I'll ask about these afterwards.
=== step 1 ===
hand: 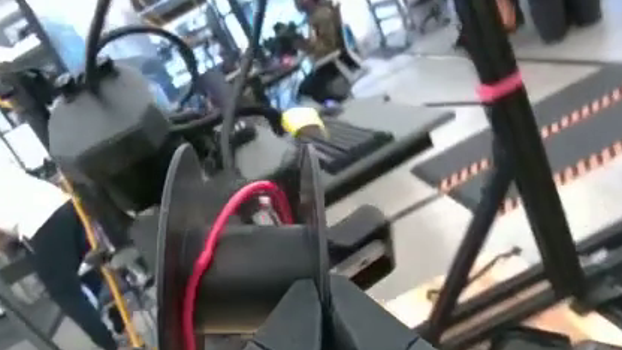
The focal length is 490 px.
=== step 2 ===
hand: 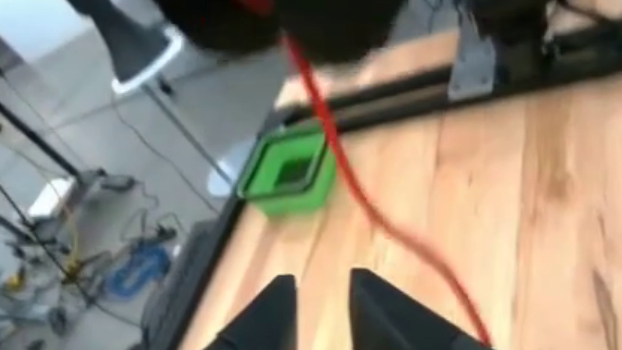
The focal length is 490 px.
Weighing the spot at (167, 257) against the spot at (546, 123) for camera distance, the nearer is the spot at (546, 123).
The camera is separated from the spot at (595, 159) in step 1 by 2.34 meters.
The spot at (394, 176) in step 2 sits 0.57 meters from the camera.
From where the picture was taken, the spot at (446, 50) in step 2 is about 0.68 meters away.
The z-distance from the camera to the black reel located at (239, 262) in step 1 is 0.12 meters.
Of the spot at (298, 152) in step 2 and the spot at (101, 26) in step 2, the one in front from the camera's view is the spot at (298, 152) in step 2.
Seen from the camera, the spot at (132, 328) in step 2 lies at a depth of 1.85 meters.
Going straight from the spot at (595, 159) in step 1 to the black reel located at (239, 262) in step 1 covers 2.60 meters.
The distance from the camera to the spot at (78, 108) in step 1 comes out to 0.24 meters.
